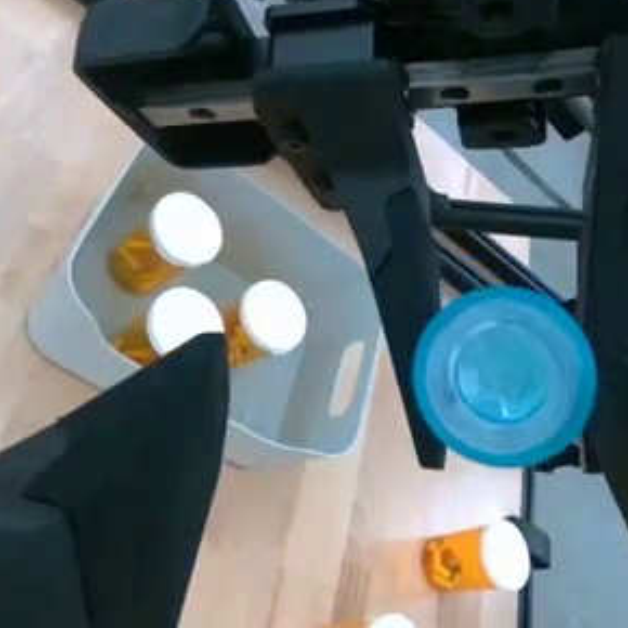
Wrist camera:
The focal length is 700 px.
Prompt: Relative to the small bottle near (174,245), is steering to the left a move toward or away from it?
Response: toward

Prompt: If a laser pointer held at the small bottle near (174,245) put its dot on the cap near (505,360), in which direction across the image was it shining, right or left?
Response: right

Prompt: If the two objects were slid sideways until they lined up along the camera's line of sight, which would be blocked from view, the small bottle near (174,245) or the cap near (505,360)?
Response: the small bottle

